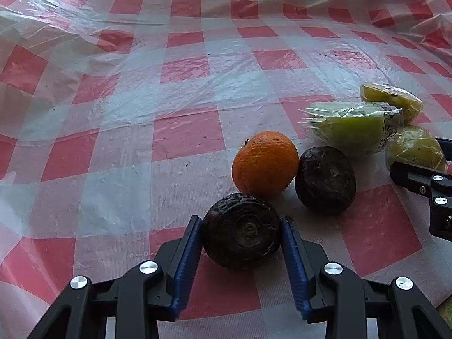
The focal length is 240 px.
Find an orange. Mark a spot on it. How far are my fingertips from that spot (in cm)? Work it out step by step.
Where the fingertips would meet: pixel (242, 226), depth ≈ 13.1 cm
Orange: pixel (264, 168), depth ≈ 12.6 cm
Ahead = object depth - fingertip depth = 12.6 - 13.1 = -0.5 cm
Right of the fingertips ≈ 1.1 cm
Down from the fingertips ≈ -3.3 cm
Straight-line distance = √(ahead² + right² + down²) = √((-0.5)² + 1.1² + (-3.3)²) = 3.5 cm
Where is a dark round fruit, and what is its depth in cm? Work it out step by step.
Position in the image: (241, 233)
Edges: (240, 193), (240, 269)
Size in the image = 269 - 193 = 76 px
Actual size ≈ 3.8 cm
Depth = focal length · actual size / size in the image = 240 · 3.8 / 76 = 12.0 cm
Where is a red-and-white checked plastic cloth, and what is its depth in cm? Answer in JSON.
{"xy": [113, 90], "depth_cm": 23.7}
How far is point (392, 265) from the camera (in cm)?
11.7
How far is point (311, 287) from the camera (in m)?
0.070
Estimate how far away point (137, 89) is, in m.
0.236
